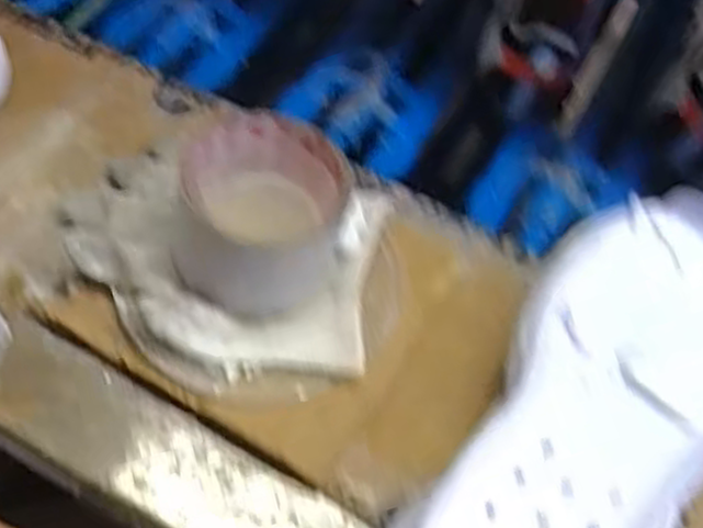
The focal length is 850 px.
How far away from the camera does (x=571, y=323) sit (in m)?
0.40

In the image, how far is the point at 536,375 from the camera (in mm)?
382

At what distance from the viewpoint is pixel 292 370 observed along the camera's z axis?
0.40m

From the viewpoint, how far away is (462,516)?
0.34 meters

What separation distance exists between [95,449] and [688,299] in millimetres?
286

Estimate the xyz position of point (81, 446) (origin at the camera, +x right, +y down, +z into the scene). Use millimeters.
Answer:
(-129, 87, 391)

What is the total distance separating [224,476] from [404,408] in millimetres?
93

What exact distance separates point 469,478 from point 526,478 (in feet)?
0.08

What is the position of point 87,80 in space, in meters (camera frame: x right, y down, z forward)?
(-0.164, -0.113, 0.511)

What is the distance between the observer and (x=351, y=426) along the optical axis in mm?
406

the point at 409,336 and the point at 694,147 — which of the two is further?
the point at 694,147

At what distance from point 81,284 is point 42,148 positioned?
0.355ft

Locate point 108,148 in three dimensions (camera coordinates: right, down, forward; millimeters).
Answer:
(-142, -67, 481)

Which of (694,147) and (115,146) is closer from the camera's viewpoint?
(115,146)

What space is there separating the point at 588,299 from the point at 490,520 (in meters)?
0.12

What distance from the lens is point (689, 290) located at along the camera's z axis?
419 millimetres

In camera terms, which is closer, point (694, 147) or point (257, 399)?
point (257, 399)

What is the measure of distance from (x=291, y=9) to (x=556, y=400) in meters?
0.41

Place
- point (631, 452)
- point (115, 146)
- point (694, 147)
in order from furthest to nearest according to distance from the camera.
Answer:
point (694, 147) → point (115, 146) → point (631, 452)

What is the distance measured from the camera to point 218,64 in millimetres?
595

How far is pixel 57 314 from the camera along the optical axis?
408mm

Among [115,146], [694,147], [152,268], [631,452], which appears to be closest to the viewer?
[631,452]

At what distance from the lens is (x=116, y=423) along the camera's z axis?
0.40m
